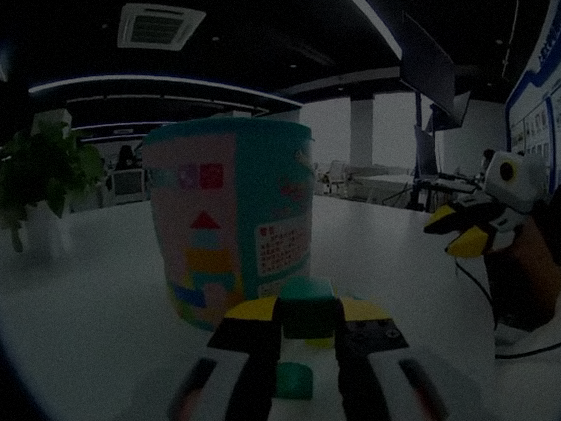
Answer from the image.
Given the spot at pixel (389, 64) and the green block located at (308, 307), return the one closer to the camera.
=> The green block located at (308, 307).
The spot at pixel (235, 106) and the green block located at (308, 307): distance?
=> Approx. 6.63m.
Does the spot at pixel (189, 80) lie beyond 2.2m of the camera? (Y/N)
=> Y.
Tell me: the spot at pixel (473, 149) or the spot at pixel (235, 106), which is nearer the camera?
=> The spot at pixel (473, 149).
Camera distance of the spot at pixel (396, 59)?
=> Approx. 2.72m.
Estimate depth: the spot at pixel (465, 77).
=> Approx. 2.25m.
